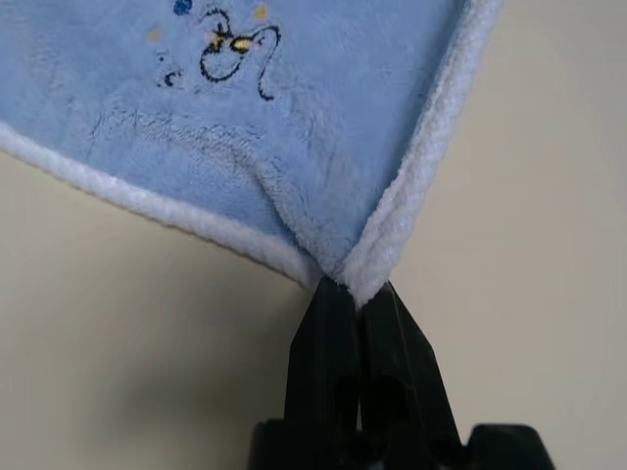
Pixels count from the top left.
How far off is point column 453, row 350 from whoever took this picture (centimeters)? 12.5 cm.
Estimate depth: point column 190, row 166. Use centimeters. 12.3 cm.
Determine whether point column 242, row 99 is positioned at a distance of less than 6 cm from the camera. No.
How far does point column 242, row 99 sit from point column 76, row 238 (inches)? 3.1 in.
